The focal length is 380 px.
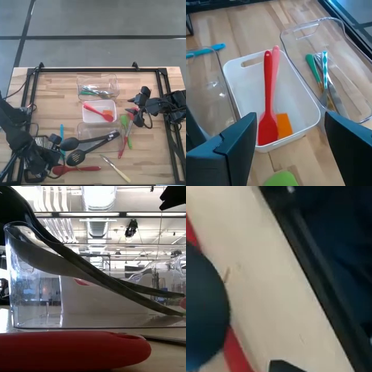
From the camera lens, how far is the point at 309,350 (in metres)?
0.281

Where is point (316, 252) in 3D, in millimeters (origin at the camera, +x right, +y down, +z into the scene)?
(27, -20, 315)

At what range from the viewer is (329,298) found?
30.2cm

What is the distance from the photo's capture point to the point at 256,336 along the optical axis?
0.909 ft

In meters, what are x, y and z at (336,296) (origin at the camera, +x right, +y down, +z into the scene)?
(0.041, 0.014, 0.303)

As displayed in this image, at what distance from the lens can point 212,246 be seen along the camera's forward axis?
0.298 metres

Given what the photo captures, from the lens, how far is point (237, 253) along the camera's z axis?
300 mm

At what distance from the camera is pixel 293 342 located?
281mm

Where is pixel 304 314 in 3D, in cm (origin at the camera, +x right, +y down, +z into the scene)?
(1.7, 2.7, 29.2)

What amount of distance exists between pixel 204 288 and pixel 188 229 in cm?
14.8

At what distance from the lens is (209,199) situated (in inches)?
12.44

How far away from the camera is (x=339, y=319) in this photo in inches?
11.66

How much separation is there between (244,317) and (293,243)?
74mm

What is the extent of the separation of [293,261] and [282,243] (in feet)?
0.059

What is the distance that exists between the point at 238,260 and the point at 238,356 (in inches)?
3.02

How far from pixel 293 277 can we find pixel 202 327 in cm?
15.7

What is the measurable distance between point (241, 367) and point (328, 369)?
6.1 centimetres

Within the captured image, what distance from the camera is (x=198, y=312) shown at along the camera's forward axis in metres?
0.151
